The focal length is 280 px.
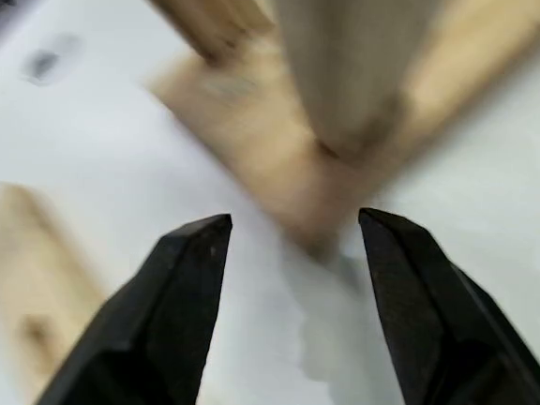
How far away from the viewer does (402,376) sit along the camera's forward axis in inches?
2.64

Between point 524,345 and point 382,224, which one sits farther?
point 382,224

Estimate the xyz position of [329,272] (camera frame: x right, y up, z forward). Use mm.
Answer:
(26, -30, 123)

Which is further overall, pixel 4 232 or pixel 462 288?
pixel 4 232

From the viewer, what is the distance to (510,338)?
0.181 feet

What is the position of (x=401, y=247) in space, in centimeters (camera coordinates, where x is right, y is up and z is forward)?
(3.1, -1.1, 6.7)

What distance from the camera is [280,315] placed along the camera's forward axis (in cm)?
12.1

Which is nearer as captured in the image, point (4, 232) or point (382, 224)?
point (382, 224)

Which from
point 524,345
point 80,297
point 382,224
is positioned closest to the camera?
point 524,345

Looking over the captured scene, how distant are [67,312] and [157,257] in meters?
0.124

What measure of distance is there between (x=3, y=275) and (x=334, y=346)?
0.650 feet

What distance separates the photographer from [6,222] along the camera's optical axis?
0.189 m

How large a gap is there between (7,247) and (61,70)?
170mm

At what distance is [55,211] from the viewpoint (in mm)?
186

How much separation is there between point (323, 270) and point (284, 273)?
17 millimetres

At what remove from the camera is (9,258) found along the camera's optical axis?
0.175 metres

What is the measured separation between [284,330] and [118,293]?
7.9 centimetres

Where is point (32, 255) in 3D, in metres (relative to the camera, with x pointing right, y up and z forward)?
(-0.142, -0.032, 0.170)

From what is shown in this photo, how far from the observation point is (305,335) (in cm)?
11.5

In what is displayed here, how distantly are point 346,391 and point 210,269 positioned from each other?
2.88 inches

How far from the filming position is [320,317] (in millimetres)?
116

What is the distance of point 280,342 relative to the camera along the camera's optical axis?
0.117 meters

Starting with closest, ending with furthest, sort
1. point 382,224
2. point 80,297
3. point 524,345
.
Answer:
point 524,345 → point 382,224 → point 80,297
